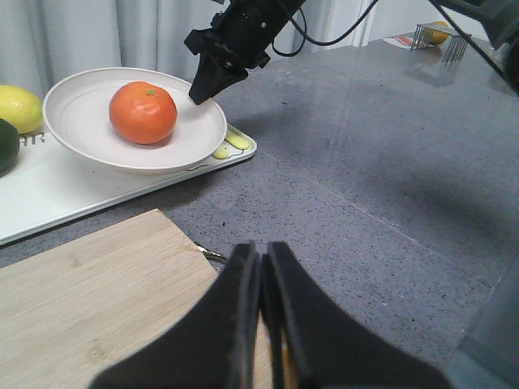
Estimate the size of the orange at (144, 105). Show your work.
True span ~ 6.8 cm
Edge pixels: (133, 141), (152, 84)
Span in the image = sqrt((152 - 133)**2 + (141 - 84)**2) = 60 px
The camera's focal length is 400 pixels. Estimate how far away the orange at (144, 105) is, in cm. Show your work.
Distance from the camera = focal length * true span / span in the image = 400 * 6.8 / 60 = 45.3 cm
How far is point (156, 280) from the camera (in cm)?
34.7
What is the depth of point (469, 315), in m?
0.374
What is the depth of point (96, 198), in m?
0.447
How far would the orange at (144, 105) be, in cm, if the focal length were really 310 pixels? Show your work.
Distance from the camera = focal length * true span / span in the image = 310 * 6.8 / 60 = 35.1 cm
